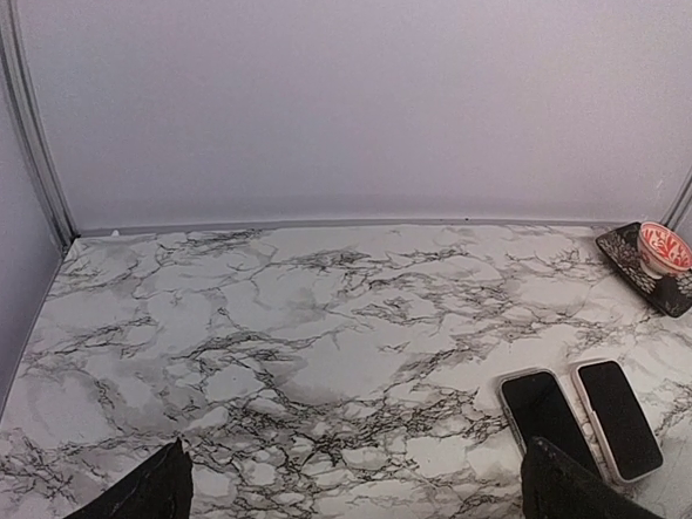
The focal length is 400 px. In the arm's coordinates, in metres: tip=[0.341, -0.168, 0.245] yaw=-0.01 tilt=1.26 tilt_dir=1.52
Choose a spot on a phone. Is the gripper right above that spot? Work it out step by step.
Phone: pixel (622, 429)
Spot straight below the gripper: below the image
Offset right in the image ≈ 0.312 m
Offset up in the image ≈ 0.092 m
Image right, in the arm's axes = (cos(yaw), sin(yaw)) = (cos(-0.01), sin(-0.01)) = (1.000, -0.010)
Image up, in the arm's axes = (-sin(yaw), cos(yaw)) = (0.010, 1.000)
Move = offset right · image right + offset up · image up = 0.312 · (1.000, -0.010) + 0.092 · (0.010, 1.000) = (0.313, 0.089) m
Target = tip + move = (0.341, -0.168) + (0.313, 0.089) = (0.654, -0.079) m
Length of the move = √(0.313² + 0.089²) = 0.325 m
Lined up (within 0.02 m)? 0.325 ≥ 0.02, so no
